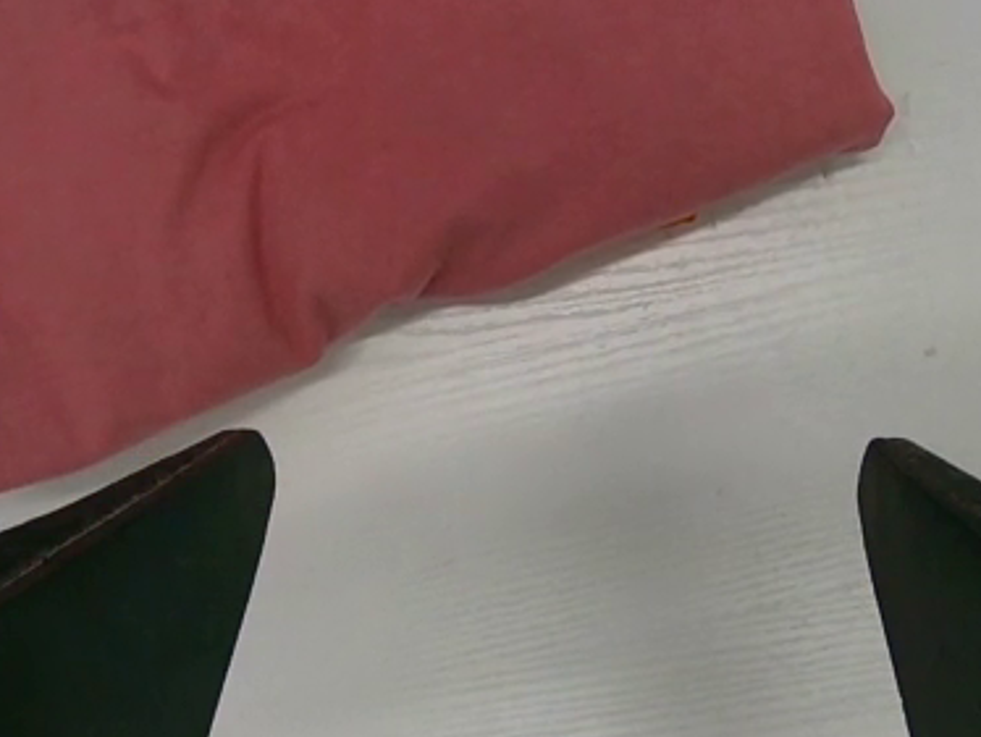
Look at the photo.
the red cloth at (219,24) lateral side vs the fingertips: left
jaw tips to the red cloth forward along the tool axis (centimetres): 16.2
